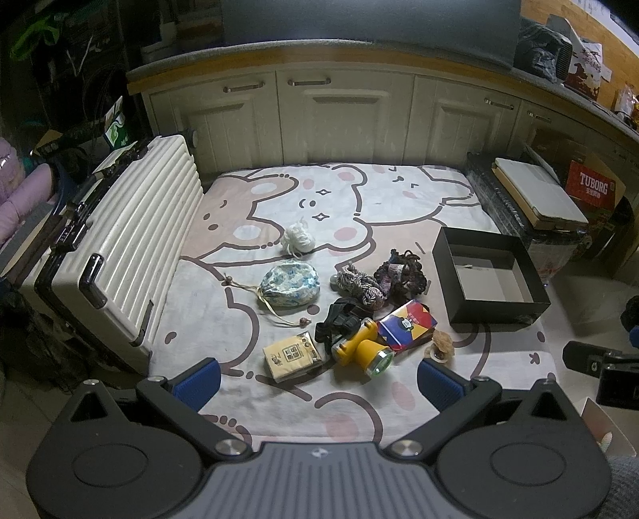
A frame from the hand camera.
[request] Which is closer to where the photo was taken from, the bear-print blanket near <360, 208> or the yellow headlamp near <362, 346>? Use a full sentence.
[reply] When the bear-print blanket near <360, 208> and the yellow headlamp near <362, 346> are compared by distance to the camera, the closer is the yellow headlamp.
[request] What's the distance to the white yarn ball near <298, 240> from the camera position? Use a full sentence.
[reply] The white yarn ball near <298, 240> sits 0.553 metres from the camera.
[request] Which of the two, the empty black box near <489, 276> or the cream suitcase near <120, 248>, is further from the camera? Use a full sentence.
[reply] Of the empty black box near <489, 276> and the cream suitcase near <120, 248>, the one with the larger depth is the empty black box.
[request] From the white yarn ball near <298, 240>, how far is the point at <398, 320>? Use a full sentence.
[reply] The 3D distance between the white yarn ball near <298, 240> and the point at <398, 320> comes to 0.238 metres.
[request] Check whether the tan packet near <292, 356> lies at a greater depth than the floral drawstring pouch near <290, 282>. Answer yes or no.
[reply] no
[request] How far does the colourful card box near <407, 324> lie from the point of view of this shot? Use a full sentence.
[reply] The distance from the camera to the colourful card box near <407, 324> is 0.457 metres.
